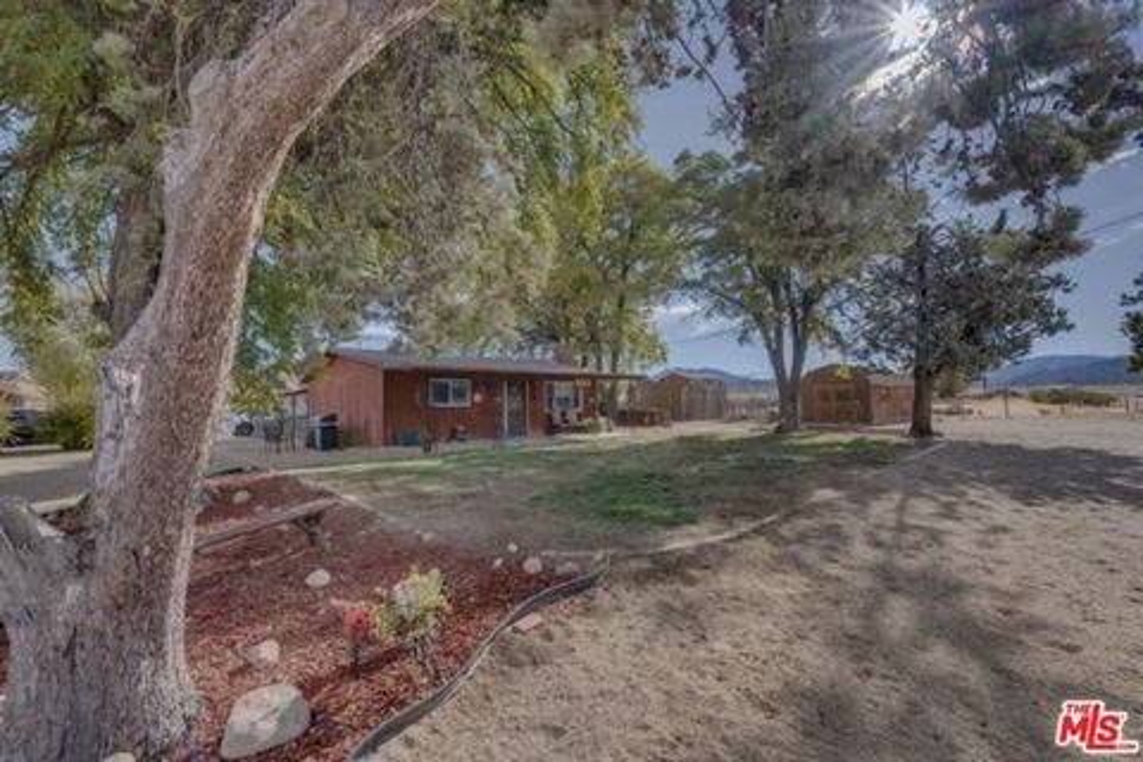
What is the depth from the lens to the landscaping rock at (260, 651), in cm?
335.5
